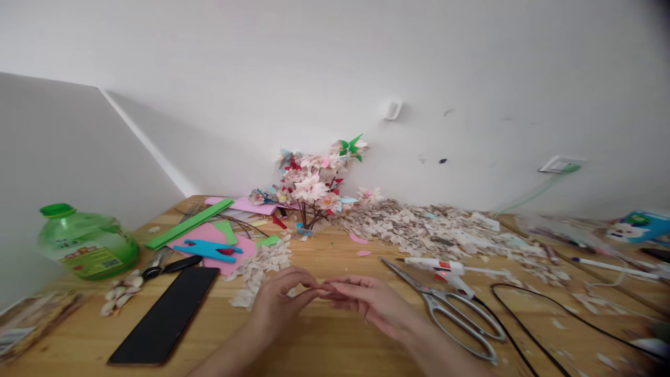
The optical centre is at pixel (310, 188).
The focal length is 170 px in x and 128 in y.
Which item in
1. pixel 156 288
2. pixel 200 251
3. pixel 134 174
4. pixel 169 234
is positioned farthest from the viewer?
pixel 134 174

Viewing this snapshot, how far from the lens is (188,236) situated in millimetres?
433

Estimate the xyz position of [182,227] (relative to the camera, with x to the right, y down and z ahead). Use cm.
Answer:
(-34.8, 14.0, 45.2)

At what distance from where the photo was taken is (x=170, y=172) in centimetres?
57.5

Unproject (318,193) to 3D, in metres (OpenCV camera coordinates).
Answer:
(0.017, 0.015, 0.403)

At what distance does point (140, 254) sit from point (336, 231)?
1.575 feet

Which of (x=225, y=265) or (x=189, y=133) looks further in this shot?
(x=189, y=133)

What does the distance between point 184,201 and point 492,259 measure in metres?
0.972

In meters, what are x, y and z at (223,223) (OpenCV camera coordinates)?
(-0.257, 0.138, 0.486)

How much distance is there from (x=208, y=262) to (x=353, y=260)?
1.101 ft

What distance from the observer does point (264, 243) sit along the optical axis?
1.407ft

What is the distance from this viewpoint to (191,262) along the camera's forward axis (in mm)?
364

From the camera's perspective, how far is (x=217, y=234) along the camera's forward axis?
44.3 centimetres

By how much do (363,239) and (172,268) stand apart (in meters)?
0.463

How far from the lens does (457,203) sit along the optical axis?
694mm

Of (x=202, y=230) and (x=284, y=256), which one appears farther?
(x=202, y=230)

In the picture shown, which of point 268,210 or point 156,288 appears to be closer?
point 156,288

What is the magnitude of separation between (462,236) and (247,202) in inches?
27.79

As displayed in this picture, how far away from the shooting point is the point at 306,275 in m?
0.239

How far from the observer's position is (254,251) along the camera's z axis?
40.4 centimetres

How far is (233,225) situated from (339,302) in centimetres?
36.9

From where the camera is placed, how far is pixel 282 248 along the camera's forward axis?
429 millimetres

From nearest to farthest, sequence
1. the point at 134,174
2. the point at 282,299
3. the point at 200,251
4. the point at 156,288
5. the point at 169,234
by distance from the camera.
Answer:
the point at 282,299 < the point at 156,288 < the point at 200,251 < the point at 169,234 < the point at 134,174
